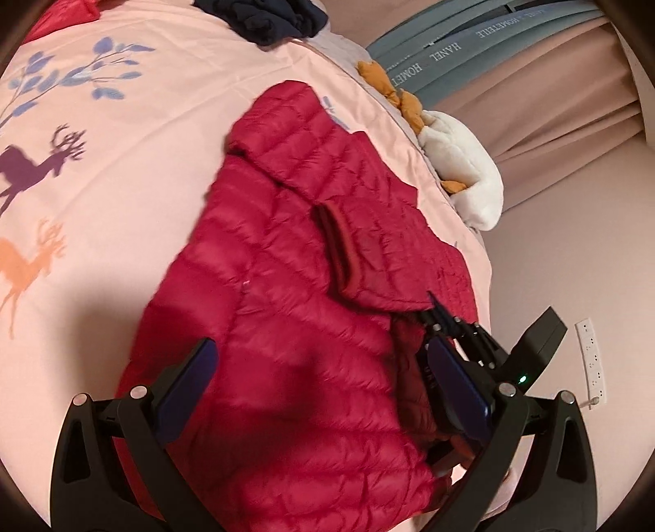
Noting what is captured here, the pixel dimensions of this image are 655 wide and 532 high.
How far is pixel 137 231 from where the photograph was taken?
0.126 metres

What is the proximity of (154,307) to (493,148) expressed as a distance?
67.10 inches

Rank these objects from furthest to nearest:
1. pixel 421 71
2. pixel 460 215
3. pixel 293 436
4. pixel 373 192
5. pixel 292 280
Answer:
pixel 421 71 → pixel 460 215 → pixel 373 192 → pixel 292 280 → pixel 293 436

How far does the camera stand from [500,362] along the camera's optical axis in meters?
0.141

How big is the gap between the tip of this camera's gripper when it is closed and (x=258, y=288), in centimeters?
5.5

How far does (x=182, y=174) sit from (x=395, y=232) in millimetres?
218

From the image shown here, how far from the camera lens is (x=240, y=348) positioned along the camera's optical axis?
0.135 metres

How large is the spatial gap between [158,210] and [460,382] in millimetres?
195

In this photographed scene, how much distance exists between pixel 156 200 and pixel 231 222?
0.060 meters

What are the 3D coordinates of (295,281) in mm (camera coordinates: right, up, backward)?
(-21, -13, -180)

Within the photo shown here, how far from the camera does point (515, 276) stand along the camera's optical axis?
3.508ft

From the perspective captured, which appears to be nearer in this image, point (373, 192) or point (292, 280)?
point (292, 280)

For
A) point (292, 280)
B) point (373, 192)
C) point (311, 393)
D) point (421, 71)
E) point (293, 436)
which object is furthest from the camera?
point (421, 71)

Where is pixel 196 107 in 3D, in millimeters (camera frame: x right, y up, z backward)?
(-134, 164, -199)

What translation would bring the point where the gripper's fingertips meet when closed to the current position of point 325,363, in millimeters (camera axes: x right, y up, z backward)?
(1, -35, -36)

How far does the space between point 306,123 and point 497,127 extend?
4.832 feet

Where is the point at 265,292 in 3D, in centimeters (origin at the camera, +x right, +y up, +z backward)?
(-3.9, -1.9, -16.2)

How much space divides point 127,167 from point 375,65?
91.2 centimetres

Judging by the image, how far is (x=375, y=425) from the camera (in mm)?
160

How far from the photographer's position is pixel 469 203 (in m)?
0.694

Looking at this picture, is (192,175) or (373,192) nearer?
(192,175)

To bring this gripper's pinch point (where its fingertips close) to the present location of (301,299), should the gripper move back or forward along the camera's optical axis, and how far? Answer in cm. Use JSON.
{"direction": "forward", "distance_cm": 4.7}

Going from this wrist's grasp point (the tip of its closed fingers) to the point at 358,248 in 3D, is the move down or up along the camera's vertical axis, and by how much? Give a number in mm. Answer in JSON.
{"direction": "up", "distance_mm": 47}

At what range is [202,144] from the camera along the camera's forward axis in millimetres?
191

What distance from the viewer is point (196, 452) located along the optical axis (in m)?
0.082

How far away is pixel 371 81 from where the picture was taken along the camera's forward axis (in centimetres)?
70.4

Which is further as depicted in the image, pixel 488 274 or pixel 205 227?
pixel 488 274
